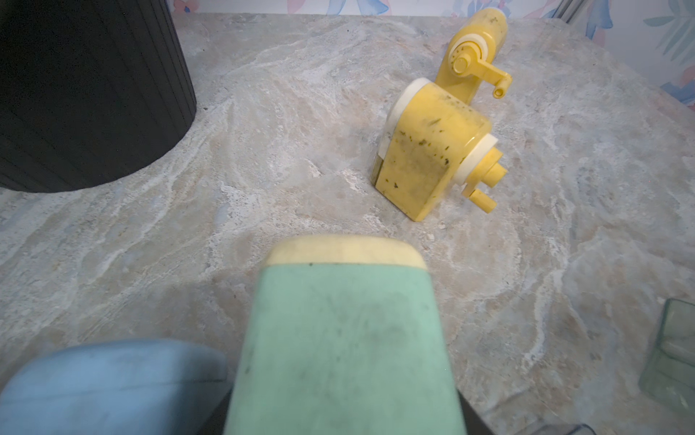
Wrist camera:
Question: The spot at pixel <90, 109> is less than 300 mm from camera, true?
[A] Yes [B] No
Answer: [A] Yes

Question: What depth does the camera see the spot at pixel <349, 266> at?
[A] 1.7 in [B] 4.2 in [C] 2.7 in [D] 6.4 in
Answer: [C] 2.7 in

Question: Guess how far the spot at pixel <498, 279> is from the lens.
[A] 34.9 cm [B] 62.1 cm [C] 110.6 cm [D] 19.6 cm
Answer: [D] 19.6 cm

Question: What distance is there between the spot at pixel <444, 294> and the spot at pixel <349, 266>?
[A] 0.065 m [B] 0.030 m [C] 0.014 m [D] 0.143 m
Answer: [D] 0.143 m

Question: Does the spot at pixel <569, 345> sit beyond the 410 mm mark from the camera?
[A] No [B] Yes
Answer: [A] No

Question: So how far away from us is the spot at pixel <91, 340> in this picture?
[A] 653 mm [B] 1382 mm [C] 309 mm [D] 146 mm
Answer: [D] 146 mm

